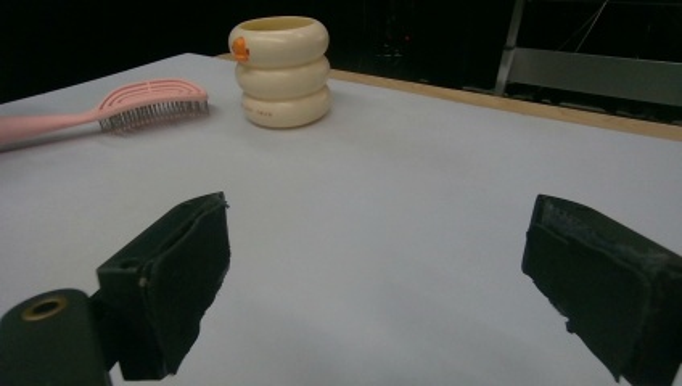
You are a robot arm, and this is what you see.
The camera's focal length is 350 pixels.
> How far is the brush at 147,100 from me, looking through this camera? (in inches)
roughly 14.9 in
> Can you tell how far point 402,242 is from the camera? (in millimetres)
roughly 234 mm
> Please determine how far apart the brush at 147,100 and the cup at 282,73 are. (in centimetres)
roughly 15.9 cm
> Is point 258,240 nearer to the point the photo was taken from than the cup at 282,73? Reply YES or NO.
YES
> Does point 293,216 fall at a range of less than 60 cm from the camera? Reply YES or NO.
YES
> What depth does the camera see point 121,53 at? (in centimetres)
roughly 106.0 cm
